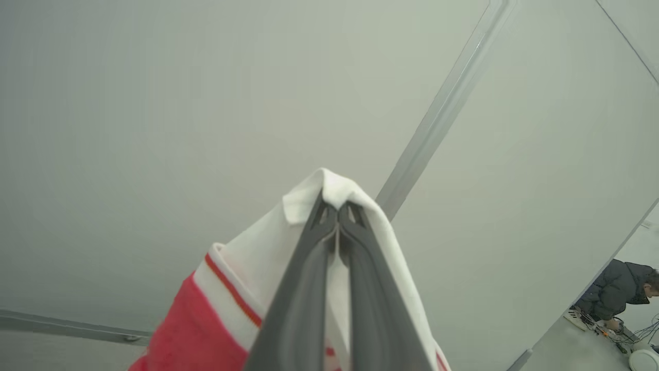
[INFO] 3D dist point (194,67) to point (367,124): 34.7 cm
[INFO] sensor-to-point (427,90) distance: 55.8 cm
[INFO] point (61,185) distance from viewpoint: 43.4 cm
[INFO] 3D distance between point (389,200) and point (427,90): 27.1 cm
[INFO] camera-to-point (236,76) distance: 45.2 cm
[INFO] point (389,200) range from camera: 63.4 cm
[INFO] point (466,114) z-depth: 60.2 cm
